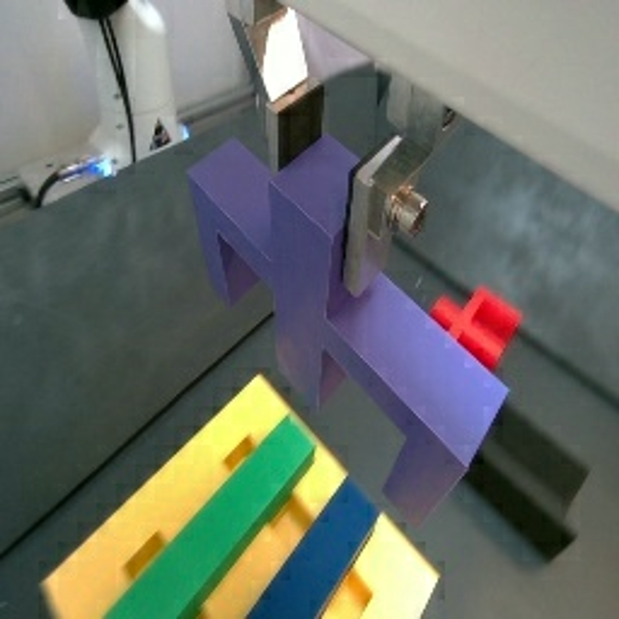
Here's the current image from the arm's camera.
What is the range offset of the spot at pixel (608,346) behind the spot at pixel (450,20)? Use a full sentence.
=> The depth gap between the spot at pixel (450,20) and the farther spot at pixel (608,346) is 45.8 centimeters.
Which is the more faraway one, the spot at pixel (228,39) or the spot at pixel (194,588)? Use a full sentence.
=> Comparing how far the spot at pixel (228,39) and the spot at pixel (194,588) are from the camera, the farther is the spot at pixel (228,39).
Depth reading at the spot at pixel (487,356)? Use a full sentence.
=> The estimated depth of the spot at pixel (487,356) from the camera is 50.4 centimeters.
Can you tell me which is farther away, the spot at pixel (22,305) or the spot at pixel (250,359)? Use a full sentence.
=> Seen from the camera, of the spot at pixel (22,305) and the spot at pixel (250,359) the further one is the spot at pixel (250,359).
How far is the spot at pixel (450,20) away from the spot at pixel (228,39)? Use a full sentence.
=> The estimated distance from the spot at pixel (228,39) to the spot at pixel (450,20) is 98.2 centimeters.
